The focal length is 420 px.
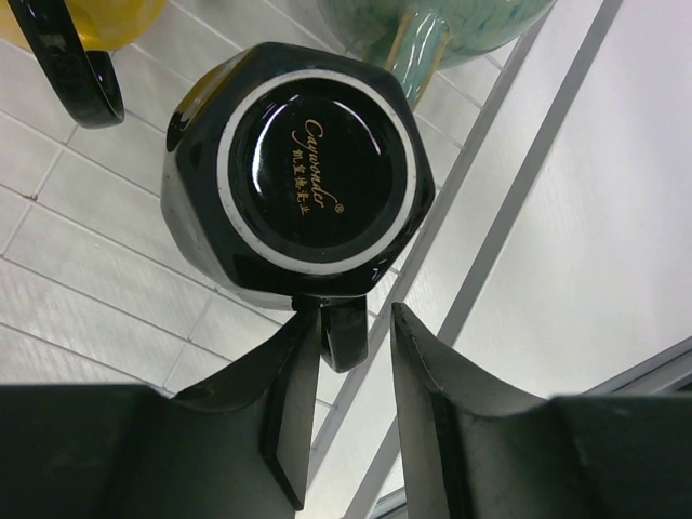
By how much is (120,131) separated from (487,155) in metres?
0.225

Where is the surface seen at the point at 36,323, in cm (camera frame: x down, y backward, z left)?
(3.3, -21.7, 16.4)

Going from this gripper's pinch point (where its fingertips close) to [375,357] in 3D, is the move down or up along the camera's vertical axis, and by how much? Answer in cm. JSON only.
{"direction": "down", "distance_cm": 4.4}

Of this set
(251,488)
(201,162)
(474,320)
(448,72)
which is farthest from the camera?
(474,320)

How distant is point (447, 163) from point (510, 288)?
0.102 m

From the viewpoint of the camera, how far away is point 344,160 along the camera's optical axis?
0.104 metres

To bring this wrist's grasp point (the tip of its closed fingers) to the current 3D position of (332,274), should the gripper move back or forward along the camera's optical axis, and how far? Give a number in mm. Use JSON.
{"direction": "back", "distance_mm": 46}

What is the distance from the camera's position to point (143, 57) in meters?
0.220

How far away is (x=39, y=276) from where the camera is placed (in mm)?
215

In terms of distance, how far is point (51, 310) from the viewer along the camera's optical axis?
218 mm

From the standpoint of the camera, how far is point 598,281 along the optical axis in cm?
33.1

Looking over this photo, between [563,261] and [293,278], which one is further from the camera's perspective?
[563,261]

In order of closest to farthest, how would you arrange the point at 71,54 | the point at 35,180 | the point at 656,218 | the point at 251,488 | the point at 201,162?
1. the point at 251,488
2. the point at 201,162
3. the point at 71,54
4. the point at 35,180
5. the point at 656,218

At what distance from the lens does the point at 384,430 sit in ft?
0.935

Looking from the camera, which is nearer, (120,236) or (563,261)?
(120,236)

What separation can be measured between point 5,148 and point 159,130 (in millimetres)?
71

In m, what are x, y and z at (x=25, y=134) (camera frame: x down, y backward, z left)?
(-0.062, -0.207, 0.162)

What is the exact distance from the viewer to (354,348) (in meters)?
0.143

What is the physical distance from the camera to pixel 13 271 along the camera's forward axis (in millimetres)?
212

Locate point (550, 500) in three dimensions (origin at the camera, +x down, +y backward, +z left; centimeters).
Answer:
(1.8, -3.2, -1.5)

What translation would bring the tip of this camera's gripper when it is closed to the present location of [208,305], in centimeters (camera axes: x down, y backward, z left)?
(0.7, -9.2, 8.3)

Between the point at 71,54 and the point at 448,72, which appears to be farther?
the point at 448,72

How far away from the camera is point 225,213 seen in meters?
0.097

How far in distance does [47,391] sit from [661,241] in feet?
1.386

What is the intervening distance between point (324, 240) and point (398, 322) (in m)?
0.036

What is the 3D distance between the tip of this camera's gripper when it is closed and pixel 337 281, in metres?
0.046

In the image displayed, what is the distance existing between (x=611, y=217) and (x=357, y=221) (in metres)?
0.302
